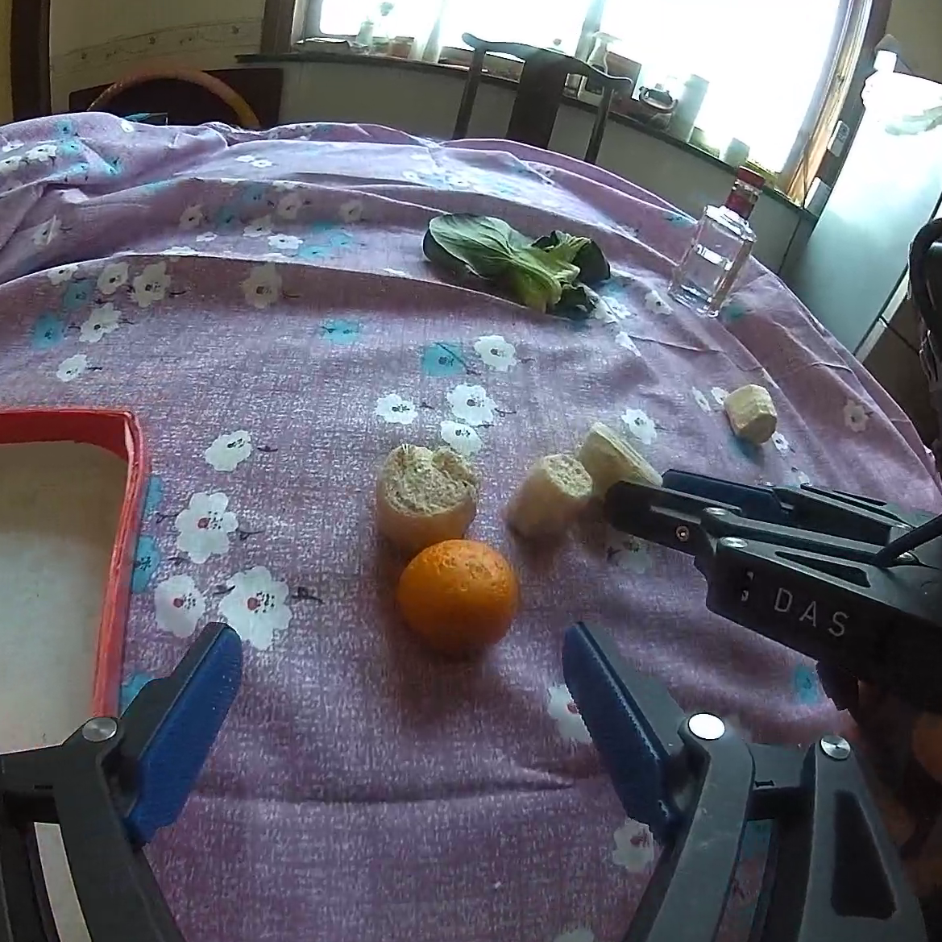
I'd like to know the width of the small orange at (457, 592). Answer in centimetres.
Around 3.4 centimetres across.
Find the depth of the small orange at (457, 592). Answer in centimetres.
Estimated at 13.4 centimetres.
